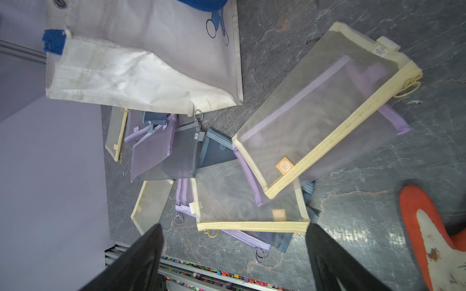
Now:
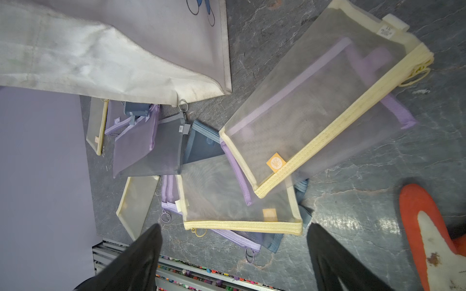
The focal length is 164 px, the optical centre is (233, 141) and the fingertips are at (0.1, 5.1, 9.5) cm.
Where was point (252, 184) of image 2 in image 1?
[262, 186]
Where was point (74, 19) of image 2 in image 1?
[126, 48]
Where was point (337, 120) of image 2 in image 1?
[339, 127]
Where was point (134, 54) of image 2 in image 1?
[164, 72]
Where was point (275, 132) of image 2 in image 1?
[284, 138]
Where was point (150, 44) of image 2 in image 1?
[177, 64]
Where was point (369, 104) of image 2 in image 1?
[368, 113]
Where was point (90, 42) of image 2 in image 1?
[132, 64]
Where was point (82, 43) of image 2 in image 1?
[125, 65]
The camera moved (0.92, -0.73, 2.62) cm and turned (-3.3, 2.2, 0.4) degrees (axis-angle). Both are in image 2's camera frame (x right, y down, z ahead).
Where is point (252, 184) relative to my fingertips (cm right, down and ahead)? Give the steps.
Same point in image 1: (262, 186)
Lens distortion: small
Without the rotation = (262, 186) rotated by (3.3, -2.2, -0.4) degrees = (255, 176)
Parallax in y = 176 − 184 = -8 px, too small to triangulate
Depth by eye ≈ 24.2 cm
Right of the camera ≈ 2.7 cm
Down from the camera ≈ 6.0 cm
From the fingertips = (right, down, depth) − fingertips = (2.7, 6.0, 24.2) − (0.1, 5.1, 9.5) = (2.6, 0.9, 14.7) cm
If I closed now, would that point be between the fingertips? no
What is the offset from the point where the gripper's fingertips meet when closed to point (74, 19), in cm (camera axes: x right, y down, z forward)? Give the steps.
Same point in image 1: (126, 48)
Lens distortion: small
Without the rotation = (126, 48) rotated by (3.3, -2.2, -0.4) degrees = (112, 33)
Parallax in x = 112 − 74 = 38 px
Pixels from centre = 112 − 233 = -121 px
Depth = (focal length × move right − pixels from centre × move ahead) ÷ parallax = (164 × 0.92 − (-121) × 2.62) ÷ 38 = (150.88 − (-317.02)) ÷ 38 = 467.9 ÷ 38 = 12.3 cm
Right of the camera ≈ -12.0 cm
Down from the camera ≈ -8.6 cm
From the fingertips = (right, down, depth) − fingertips = (-12.0, -8.6, 12.3) − (0.1, 5.1, 9.5) = (-12.1, -13.7, 2.8) cm
If I closed now, would that point be between the fingertips? no
